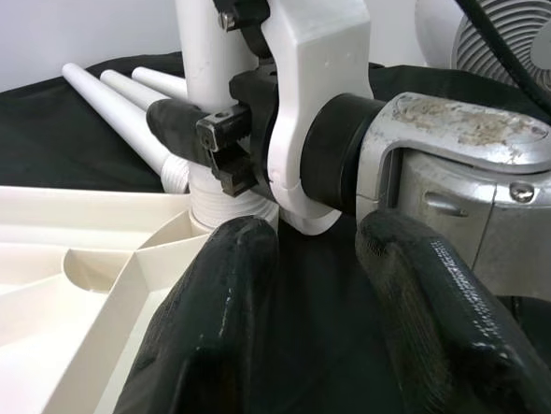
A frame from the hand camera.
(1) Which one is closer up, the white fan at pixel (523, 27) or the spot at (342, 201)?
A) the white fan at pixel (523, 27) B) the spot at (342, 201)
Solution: B) the spot at (342, 201)
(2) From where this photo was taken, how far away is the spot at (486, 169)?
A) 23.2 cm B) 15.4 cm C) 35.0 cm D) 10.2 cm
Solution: D) 10.2 cm
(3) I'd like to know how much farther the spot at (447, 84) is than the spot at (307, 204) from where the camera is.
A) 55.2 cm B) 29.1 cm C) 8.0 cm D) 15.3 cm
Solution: B) 29.1 cm
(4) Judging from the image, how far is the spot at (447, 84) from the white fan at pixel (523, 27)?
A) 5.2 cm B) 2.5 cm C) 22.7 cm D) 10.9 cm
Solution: D) 10.9 cm
